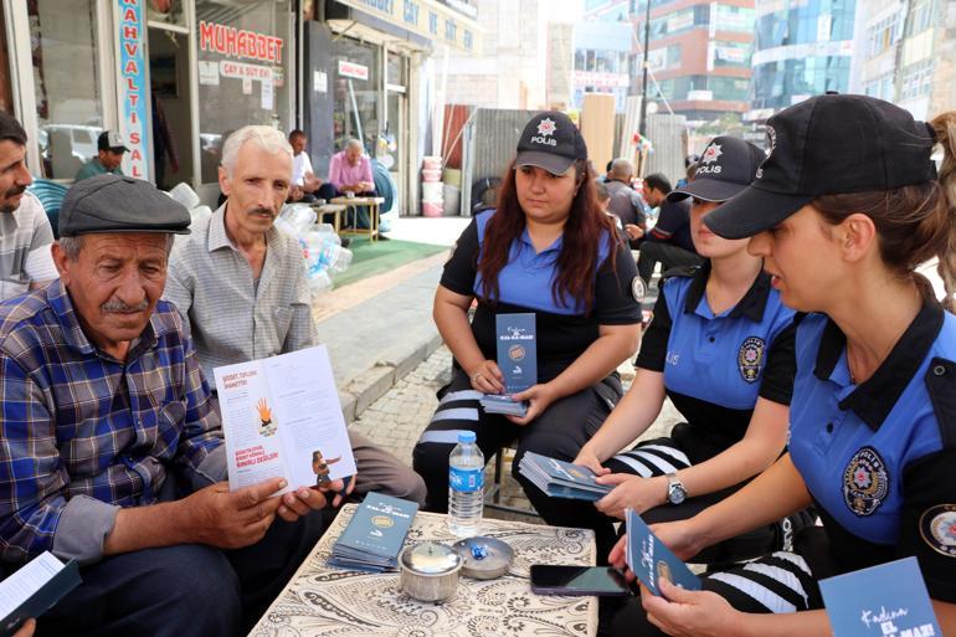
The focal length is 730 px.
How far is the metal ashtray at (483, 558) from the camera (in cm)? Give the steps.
Endpoints: (455, 549), (513, 550)
Real size ≈ 15.8 cm
Apparent size = √((513 - 455)² + (550 - 549)²) = 58 px
Distance = focal length · real size / apparent size = 730 · 15.8 / 58 = 198.9 cm
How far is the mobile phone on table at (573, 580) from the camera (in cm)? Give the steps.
Endpoints: (529, 580), (626, 583)
Real size ≈ 25.3 cm
Apparent size = √((626 - 529)² + (583 - 580)²) = 97 px
Distance = focal length · real size / apparent size = 730 · 25.3 / 97 = 190.4 cm
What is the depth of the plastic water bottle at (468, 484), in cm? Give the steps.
Endpoints: (467, 430), (465, 538)
Real size ≈ 32.9 cm
Apparent size = √((467 - 465)² + (538 - 430)²) = 108 px
Distance = focal length · real size / apparent size = 730 · 32.9 / 108 = 222.4 cm
